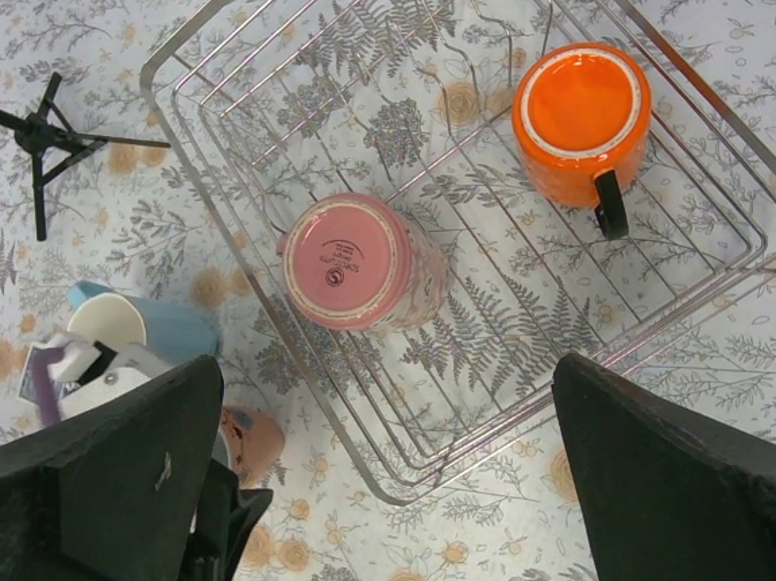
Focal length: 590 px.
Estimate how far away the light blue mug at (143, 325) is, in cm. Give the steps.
True size ≈ 12.4 cm
Edge pixels: (75, 309), (219, 344)
Apparent size = √((219 - 75)² + (344 - 309)²) = 148 px
Distance = focal length × true size / apparent size = 590 × 12.4 / 148 = 49.4 cm
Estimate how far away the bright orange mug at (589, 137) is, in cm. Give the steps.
True size ≈ 8.1 cm
Edge pixels: (513, 121), (644, 149)
Apparent size = √((644 - 513)² + (149 - 121)²) = 134 px
Distance = focal length × true size / apparent size = 590 × 8.1 / 134 = 35.7 cm
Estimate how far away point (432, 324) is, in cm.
48.7
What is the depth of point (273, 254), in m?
0.54
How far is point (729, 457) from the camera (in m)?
0.08
